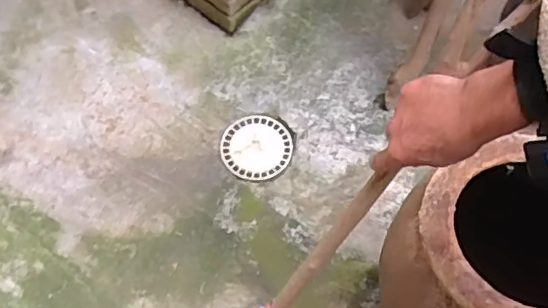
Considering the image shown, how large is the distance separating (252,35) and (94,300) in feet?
2.304

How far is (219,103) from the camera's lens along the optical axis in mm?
1363

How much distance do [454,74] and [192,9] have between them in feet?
3.369

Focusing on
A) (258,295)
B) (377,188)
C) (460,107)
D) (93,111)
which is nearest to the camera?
(460,107)

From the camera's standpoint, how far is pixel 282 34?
1.398 metres

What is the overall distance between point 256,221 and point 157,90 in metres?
0.394

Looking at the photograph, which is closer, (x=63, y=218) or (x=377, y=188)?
(x=377, y=188)

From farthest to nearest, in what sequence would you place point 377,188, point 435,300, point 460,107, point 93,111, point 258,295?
point 93,111
point 258,295
point 435,300
point 377,188
point 460,107

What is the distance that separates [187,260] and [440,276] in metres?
0.642

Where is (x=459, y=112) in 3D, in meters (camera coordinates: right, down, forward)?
(0.143, -0.032, 0.449)

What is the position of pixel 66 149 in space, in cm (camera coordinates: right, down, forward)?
(-46.4, -1.0, 127.9)

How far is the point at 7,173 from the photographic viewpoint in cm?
124.4

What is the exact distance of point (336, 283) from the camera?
3.865ft

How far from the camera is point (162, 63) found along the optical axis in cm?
137.8

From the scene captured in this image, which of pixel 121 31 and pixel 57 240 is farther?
pixel 121 31

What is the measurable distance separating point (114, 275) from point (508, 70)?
95.2 cm

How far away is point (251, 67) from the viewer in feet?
4.540

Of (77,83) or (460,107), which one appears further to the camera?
(77,83)

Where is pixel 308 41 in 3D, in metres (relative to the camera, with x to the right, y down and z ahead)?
(0.083, -0.271, 1.393)

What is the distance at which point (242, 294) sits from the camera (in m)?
1.171

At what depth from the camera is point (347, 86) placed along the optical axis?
135.2 cm

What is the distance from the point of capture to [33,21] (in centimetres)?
138.1

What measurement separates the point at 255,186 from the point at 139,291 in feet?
1.099
